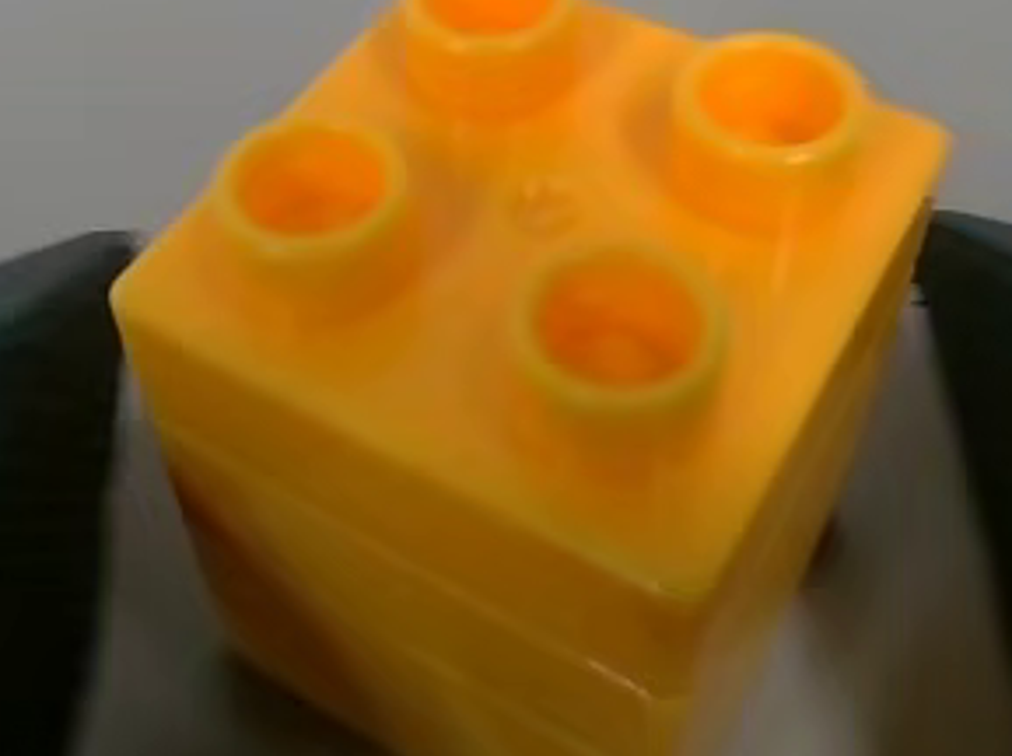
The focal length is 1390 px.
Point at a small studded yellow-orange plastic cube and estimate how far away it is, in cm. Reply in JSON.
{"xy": [513, 337], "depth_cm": 6.8}
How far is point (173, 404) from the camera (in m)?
0.079
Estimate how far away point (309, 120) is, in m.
0.081
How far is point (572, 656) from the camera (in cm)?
7.2
